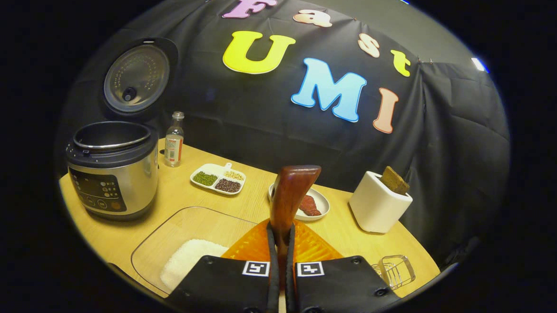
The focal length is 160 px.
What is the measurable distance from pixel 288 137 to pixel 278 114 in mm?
131

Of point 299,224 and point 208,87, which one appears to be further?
point 208,87

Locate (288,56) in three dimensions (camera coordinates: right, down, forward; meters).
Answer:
(0.042, -0.547, 0.585)

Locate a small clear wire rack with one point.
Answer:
(395, 270)

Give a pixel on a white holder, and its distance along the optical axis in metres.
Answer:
(379, 205), 0.349 metres

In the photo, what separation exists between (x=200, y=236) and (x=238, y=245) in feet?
0.70

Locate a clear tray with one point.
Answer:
(190, 231)

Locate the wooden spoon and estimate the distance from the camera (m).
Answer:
[290, 195], 0.100 m

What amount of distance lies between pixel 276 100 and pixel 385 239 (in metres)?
0.76

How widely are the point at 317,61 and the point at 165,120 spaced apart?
33.56 inches

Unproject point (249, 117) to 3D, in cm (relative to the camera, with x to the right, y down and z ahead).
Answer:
(-13.5, -20.3, 66.7)

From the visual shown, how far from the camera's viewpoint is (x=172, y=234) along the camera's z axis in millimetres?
200

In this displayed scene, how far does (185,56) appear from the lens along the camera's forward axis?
1.705 feet

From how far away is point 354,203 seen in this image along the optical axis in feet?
1.62

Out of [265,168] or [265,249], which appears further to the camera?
[265,168]

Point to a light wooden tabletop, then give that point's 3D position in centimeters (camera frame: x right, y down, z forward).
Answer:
[200, 193], at (-20.9, 11.2, 36.1)

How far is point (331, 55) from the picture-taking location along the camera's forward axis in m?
0.60

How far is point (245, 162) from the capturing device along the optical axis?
0.73 m

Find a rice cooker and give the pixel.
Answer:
(111,171)

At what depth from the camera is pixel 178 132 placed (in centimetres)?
38.8

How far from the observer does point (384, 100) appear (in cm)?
69.3

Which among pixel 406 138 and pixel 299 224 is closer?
pixel 299 224

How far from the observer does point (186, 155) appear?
21.46 inches
